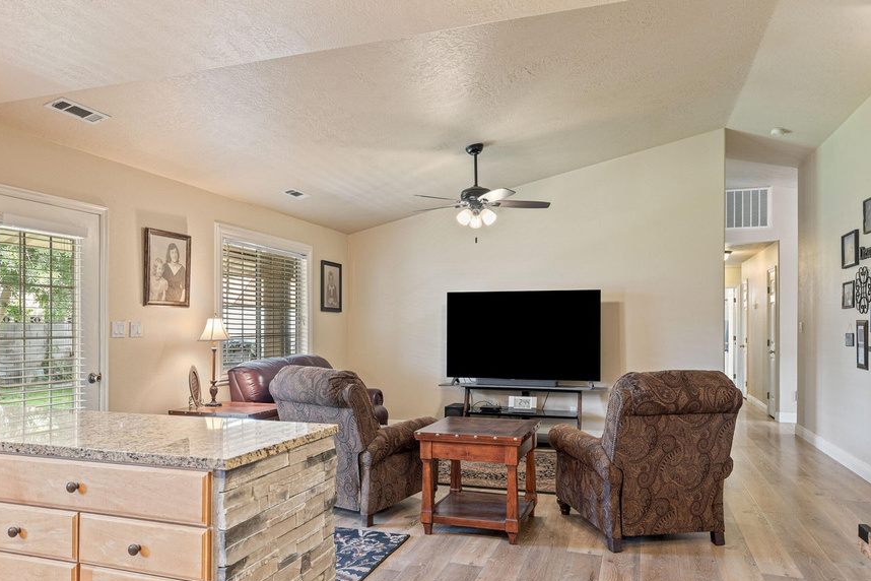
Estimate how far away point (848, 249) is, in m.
5.55
